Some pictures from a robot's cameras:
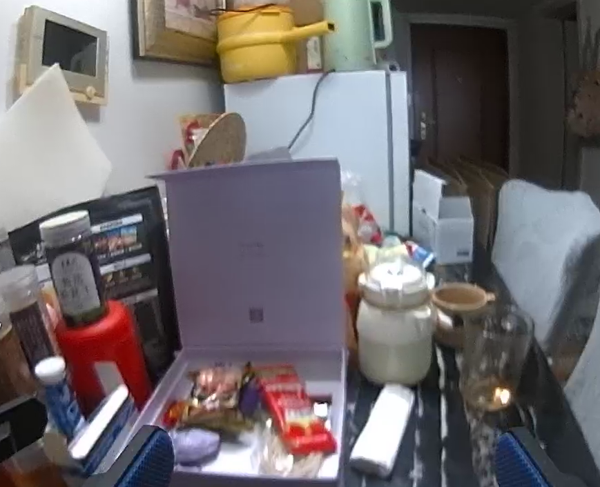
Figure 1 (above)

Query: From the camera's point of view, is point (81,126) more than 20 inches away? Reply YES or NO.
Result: YES.
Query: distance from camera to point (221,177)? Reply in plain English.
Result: Point (221,177) has a depth from the camera of 19.9 inches.
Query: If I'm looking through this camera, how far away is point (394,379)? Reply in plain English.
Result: Seen from the camera, point (394,379) lies at a depth of 19.6 inches.
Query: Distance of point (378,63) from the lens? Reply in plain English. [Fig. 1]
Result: Point (378,63) lies at roughly 44.3 inches from the camera.
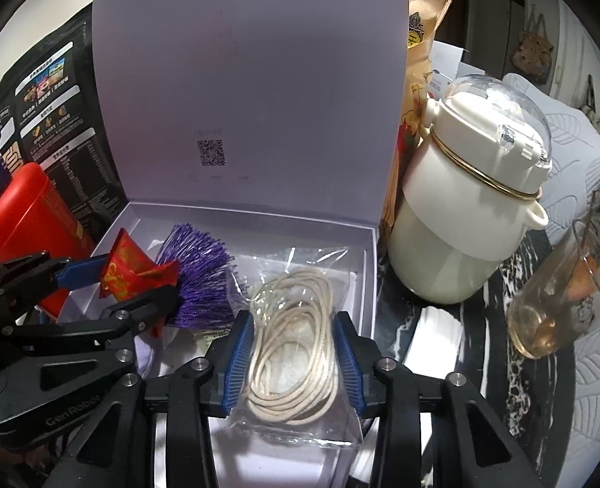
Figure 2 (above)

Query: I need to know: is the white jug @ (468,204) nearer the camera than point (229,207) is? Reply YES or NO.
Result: YES.
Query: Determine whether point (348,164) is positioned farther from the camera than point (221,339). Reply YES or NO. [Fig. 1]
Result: YES.
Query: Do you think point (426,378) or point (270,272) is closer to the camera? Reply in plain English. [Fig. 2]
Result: Between point (270,272) and point (426,378), the nearer to the camera turns out to be point (426,378).
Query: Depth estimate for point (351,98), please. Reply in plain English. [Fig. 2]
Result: The camera is separated from point (351,98) by 4.1 inches.
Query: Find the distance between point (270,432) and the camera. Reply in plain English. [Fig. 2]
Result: The distance between the lens and point (270,432) is 4.7 inches.
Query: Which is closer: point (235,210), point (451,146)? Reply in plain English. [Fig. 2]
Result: Comparing how far point (235,210) and point (451,146) are from the camera, the nearer is point (451,146).
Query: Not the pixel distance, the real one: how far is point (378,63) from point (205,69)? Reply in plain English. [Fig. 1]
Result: The segment joining point (378,63) and point (205,69) has a length of 20.0 inches.
